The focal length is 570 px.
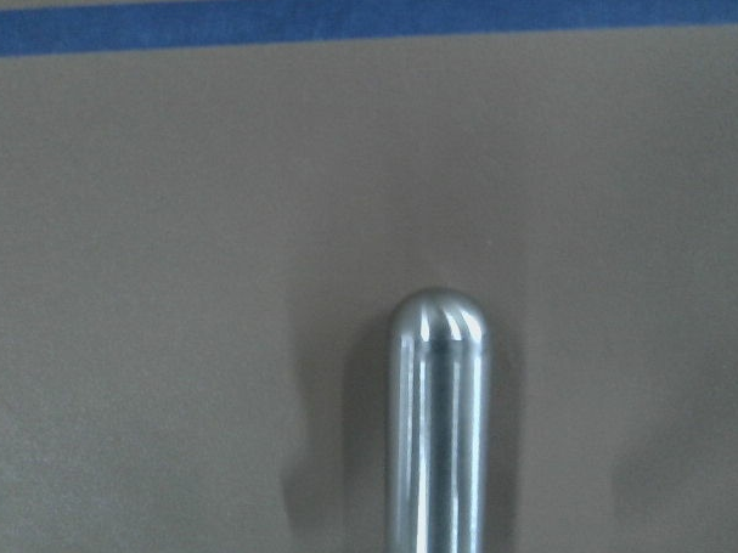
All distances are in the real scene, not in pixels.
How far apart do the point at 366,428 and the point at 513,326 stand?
47 millimetres

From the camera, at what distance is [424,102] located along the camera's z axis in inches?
5.16

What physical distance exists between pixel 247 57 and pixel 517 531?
5.61 inches

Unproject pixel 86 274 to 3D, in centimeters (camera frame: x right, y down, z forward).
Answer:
(-6.9, -0.1, 13.8)

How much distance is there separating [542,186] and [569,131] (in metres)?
0.014

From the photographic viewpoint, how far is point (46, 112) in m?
0.129

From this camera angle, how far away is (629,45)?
0.129 meters

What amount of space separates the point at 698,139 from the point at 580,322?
5.2 centimetres

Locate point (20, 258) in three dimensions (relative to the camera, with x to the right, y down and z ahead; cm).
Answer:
(-8.4, -0.4, 13.7)

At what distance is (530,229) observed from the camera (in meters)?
0.139

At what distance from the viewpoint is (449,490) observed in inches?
5.36

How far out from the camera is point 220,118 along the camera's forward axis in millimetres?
131

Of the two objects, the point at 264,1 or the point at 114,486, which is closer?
the point at 264,1

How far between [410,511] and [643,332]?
75 mm

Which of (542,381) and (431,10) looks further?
(542,381)

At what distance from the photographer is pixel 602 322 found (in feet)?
0.475

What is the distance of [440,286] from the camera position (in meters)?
0.142

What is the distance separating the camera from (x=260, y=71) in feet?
0.422

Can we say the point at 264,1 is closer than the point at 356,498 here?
Yes

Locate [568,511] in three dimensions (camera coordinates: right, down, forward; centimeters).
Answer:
(5.6, 6.6, 15.7)
